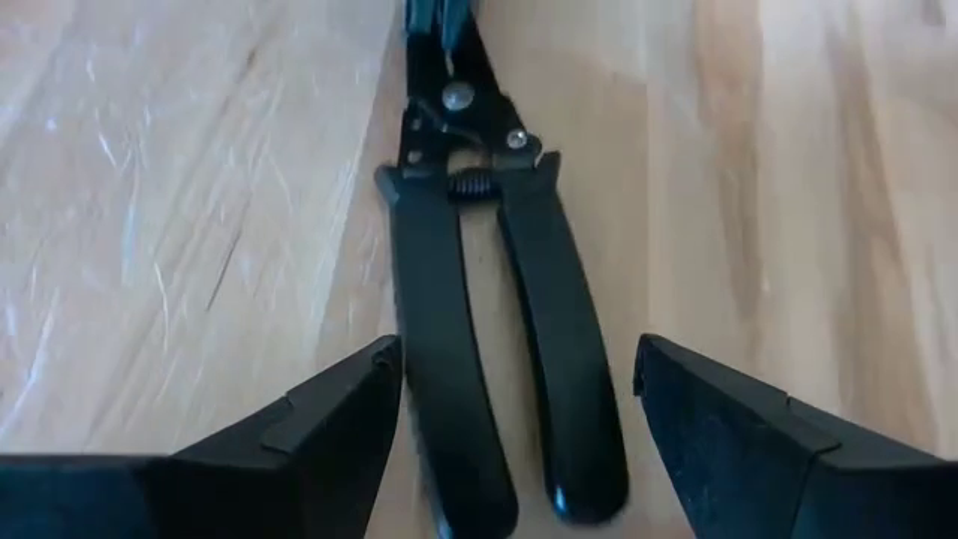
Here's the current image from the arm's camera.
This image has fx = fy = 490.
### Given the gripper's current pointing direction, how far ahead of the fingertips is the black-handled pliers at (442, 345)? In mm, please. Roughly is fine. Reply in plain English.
Around 5 millimeters forward.

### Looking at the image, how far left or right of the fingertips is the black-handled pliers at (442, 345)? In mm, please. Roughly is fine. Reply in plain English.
Roughly 19 millimeters to the left.

